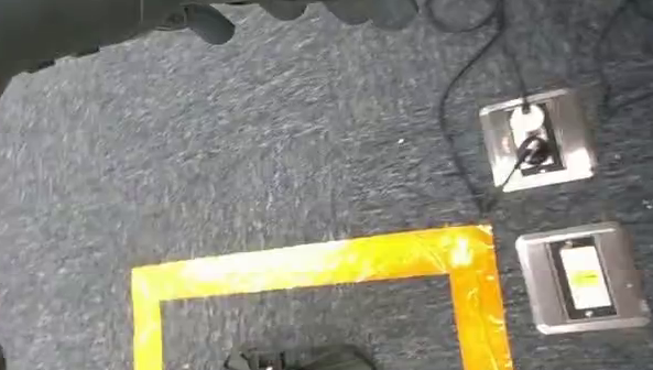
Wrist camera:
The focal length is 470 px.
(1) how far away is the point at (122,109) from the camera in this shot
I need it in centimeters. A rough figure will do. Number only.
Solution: 86
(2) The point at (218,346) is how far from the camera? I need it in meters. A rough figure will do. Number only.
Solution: 0.72
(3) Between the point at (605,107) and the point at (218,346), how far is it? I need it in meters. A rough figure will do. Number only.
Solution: 0.62
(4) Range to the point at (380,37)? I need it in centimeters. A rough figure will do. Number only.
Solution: 70
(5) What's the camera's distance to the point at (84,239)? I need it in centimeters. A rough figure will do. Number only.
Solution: 85
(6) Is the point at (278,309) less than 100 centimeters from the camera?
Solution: Yes
